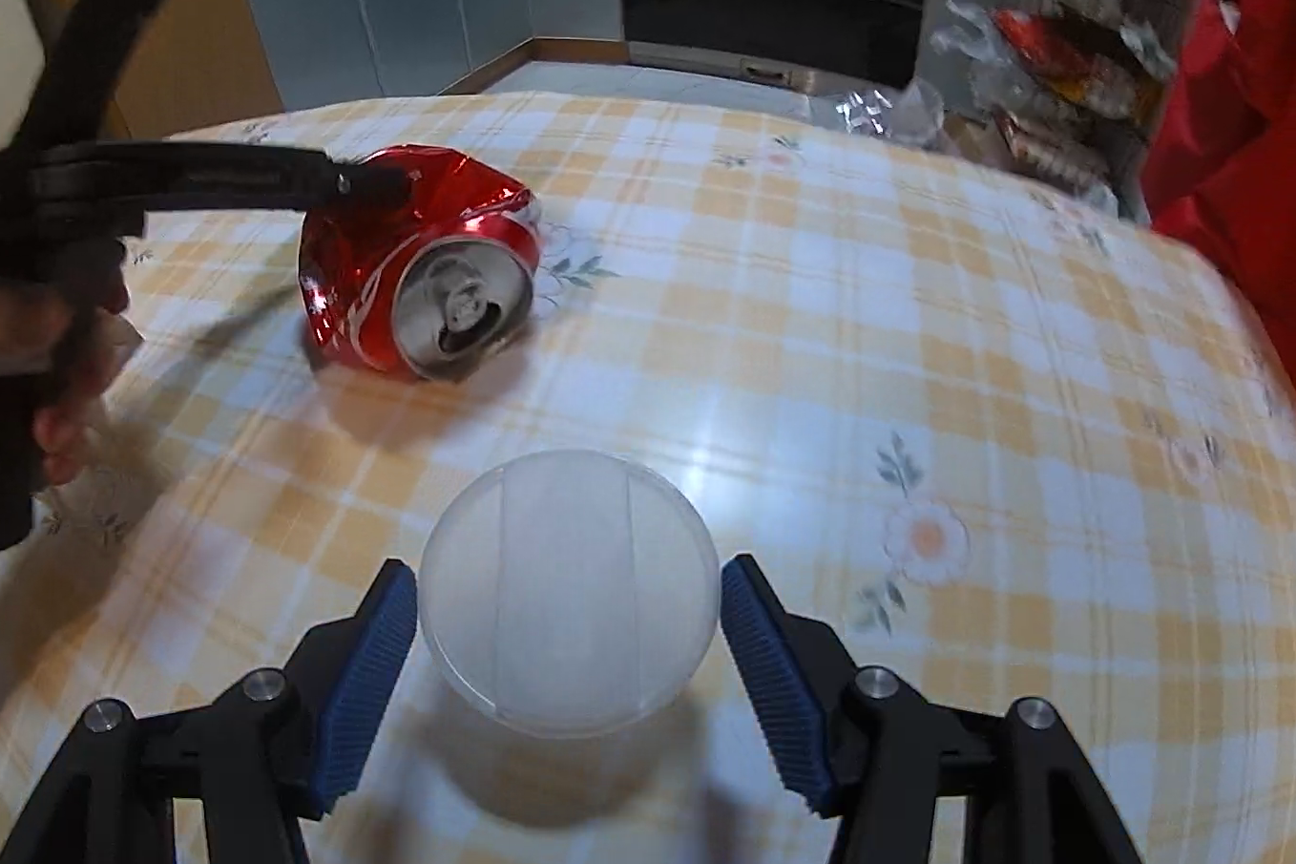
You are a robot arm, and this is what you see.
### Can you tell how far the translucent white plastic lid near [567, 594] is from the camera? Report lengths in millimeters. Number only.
116

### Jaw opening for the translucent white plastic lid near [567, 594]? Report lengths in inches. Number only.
2.5

